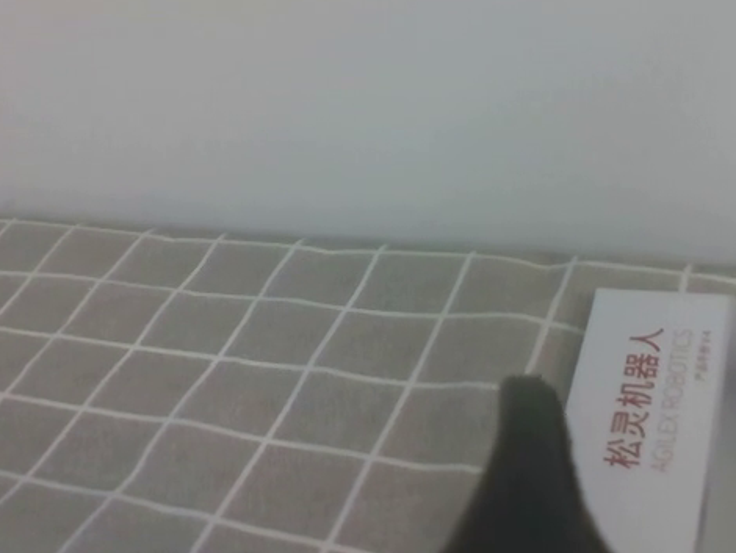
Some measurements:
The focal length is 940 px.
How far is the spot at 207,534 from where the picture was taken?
14.1 in
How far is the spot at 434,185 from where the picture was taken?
17.5 in
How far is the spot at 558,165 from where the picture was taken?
16.1 in
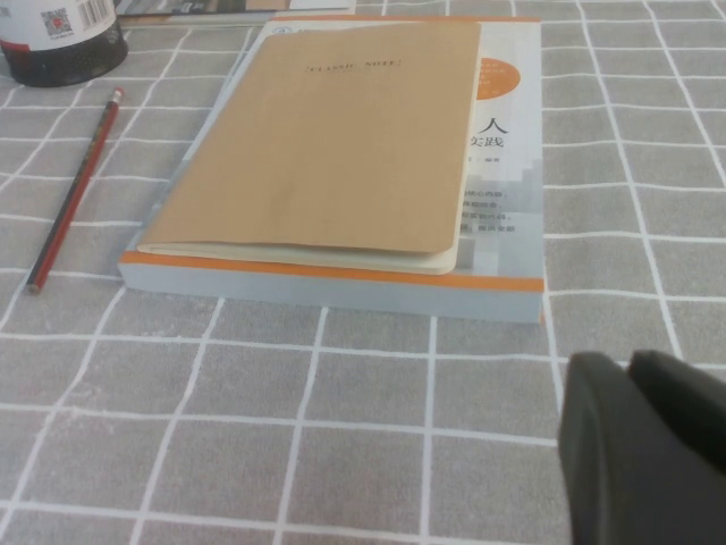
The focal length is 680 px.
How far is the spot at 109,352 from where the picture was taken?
11.4 in
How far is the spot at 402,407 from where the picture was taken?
10.3 in
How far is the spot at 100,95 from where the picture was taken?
18.0 in
